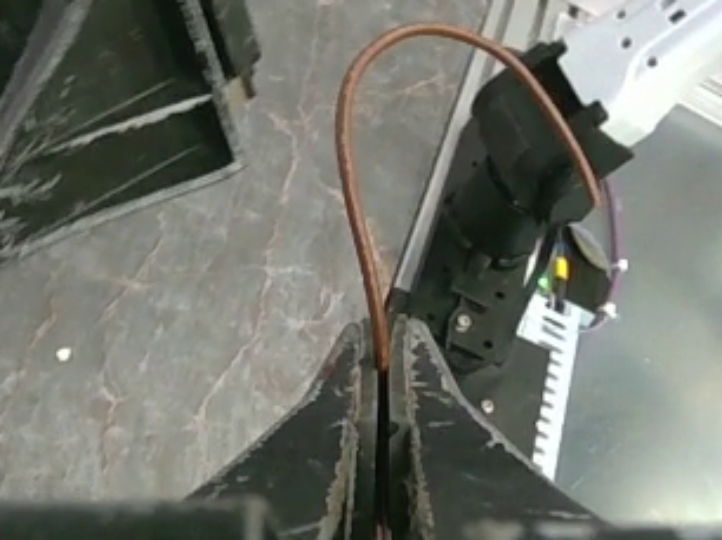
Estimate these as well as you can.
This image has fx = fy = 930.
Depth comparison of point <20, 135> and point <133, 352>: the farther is point <133, 352>.
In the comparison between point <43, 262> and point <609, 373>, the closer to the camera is point <43, 262>.
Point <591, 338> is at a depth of 62.0 centimeters.
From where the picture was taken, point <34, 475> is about 44.6 centimeters away.
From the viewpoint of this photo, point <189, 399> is 49.4 centimeters away.
